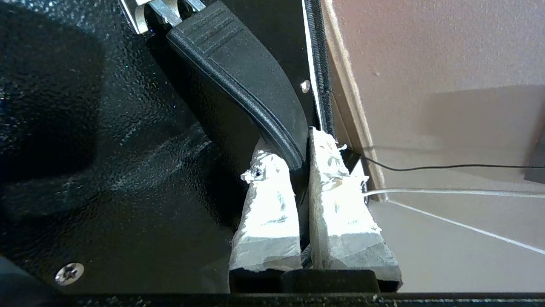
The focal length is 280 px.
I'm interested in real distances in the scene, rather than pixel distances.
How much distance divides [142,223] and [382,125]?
38.4 centimetres

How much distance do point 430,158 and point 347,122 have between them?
5.30 inches

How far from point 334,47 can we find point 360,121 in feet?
0.422

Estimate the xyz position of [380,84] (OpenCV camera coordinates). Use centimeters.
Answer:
(14.4, -9.4, 36.9)

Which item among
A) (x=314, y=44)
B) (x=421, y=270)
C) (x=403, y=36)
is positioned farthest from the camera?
(x=421, y=270)

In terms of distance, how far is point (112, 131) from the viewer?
98mm

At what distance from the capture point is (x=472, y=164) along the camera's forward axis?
371 mm

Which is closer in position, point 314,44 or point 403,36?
point 314,44

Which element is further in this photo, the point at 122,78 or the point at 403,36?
the point at 403,36

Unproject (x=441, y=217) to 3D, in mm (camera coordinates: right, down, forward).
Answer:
(301, 114, 487)

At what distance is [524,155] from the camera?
1.045 ft

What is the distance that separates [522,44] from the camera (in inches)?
9.73

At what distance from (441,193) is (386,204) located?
0.397ft

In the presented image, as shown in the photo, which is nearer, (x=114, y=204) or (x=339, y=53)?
(x=114, y=204)

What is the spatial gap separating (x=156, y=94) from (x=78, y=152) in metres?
0.034

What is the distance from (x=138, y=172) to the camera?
108mm

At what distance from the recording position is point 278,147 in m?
0.109

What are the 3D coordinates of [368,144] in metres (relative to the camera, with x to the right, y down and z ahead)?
(0.160, -0.016, 0.463)

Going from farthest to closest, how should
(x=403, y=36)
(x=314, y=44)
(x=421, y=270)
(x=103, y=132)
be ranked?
(x=421, y=270), (x=403, y=36), (x=314, y=44), (x=103, y=132)

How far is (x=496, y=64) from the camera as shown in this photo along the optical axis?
271mm

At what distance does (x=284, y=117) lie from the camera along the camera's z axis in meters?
0.108

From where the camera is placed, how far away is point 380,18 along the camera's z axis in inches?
12.09

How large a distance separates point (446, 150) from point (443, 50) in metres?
0.150
